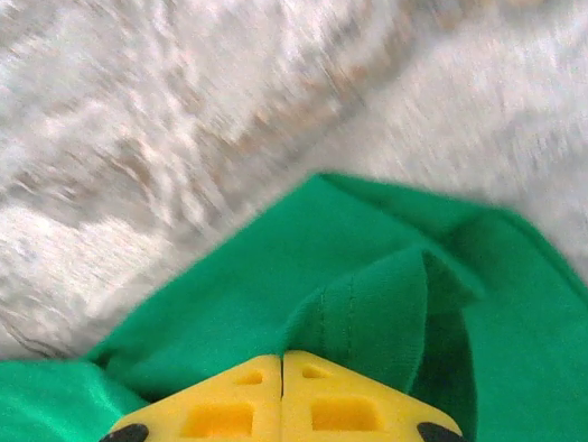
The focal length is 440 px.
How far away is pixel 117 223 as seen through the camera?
238 millimetres

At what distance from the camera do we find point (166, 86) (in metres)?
0.21

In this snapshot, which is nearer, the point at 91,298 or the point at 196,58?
the point at 196,58

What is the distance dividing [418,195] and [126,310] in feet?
0.57

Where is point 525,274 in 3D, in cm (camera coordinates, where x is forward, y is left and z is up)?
(14.4, -7.5, -1.7)

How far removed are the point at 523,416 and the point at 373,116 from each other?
11.5cm

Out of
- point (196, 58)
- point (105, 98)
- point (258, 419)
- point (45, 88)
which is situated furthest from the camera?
point (45, 88)

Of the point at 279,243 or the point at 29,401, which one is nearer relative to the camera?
the point at 279,243

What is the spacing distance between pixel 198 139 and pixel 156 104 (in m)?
0.03

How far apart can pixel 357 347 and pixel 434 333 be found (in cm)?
5.4

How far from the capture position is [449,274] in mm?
141

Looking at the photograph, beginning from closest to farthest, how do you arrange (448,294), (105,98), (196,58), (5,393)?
(448,294) → (196,58) → (105,98) → (5,393)

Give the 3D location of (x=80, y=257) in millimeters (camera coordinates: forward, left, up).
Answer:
(257, 129, -22)

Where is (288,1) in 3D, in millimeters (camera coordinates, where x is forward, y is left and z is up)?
(172, 2, 88)

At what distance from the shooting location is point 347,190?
0.557 ft

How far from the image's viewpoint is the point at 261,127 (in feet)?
0.61

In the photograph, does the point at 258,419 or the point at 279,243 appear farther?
the point at 279,243

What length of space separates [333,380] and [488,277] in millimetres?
91

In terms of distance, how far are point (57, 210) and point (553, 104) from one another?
0.850 ft

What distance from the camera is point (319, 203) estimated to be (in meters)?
0.17

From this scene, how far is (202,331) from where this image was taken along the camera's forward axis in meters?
0.21

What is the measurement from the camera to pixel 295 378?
79 millimetres

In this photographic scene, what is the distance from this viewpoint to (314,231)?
176mm
